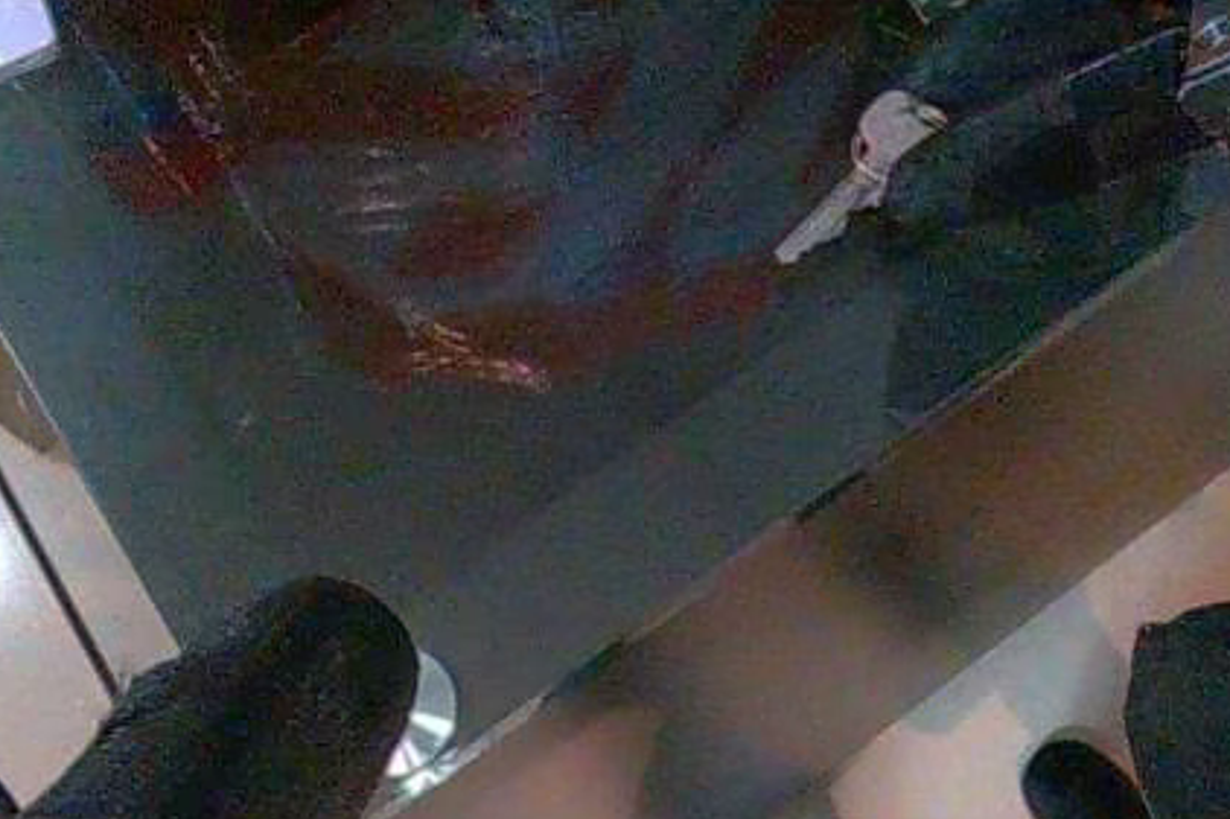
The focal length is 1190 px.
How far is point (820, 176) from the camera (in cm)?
30.1
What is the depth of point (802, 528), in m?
0.288
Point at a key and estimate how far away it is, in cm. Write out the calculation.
Pixel: (893, 120)
Edge pixels: (781, 262), (919, 100)
Apparent size = √((919 − 781)² + (262 − 100)²) = 213 px
Physical size ≈ 4.9 cm
Depth = focal length × physical size / apparent size = 1190 × 4.9 / 213 = 27.4 cm
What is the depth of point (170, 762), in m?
0.070
